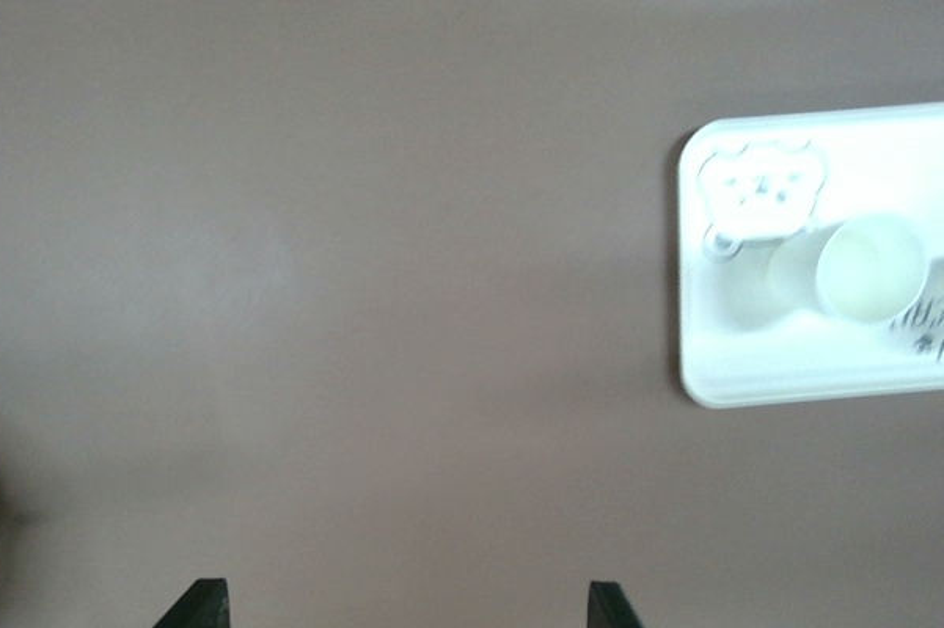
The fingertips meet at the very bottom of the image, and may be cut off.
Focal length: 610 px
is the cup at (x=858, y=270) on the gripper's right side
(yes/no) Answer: yes
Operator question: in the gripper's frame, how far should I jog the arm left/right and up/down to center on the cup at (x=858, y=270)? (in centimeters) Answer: Right by 31.2 centimeters; up by 12.0 centimeters.
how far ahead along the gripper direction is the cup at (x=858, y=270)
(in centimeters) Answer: Roughly 29.0 centimeters.
